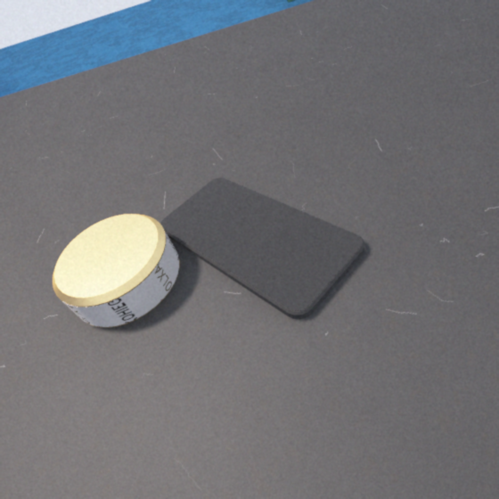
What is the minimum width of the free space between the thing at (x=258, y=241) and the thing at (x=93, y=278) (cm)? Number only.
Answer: 0.5
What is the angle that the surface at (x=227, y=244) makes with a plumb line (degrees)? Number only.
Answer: 90
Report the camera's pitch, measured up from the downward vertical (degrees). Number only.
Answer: 44
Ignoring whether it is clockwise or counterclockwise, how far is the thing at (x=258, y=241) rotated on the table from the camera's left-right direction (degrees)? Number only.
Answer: 44
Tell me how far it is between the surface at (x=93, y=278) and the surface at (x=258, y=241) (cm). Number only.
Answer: 11.6
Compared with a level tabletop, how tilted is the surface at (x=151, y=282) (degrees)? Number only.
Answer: 90
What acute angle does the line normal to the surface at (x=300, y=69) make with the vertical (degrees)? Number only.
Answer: 0
